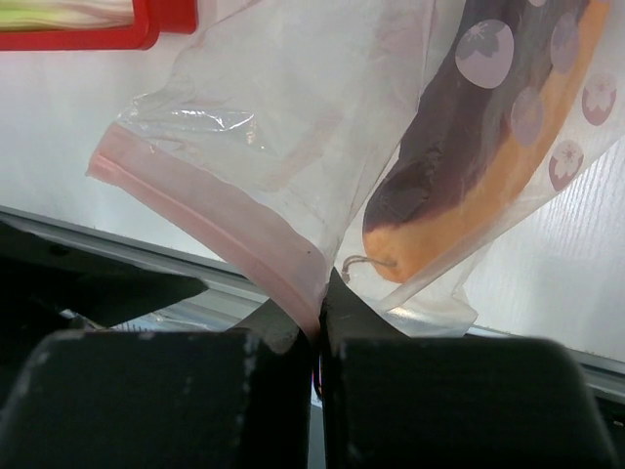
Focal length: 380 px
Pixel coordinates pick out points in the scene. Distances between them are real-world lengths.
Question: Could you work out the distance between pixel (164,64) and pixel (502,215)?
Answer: 333 mm.

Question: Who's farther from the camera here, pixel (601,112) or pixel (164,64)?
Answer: Pixel (164,64).

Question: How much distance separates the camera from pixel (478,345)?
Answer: 37 mm.

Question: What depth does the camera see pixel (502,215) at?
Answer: 296 mm.

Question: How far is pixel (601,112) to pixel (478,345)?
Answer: 315 mm.

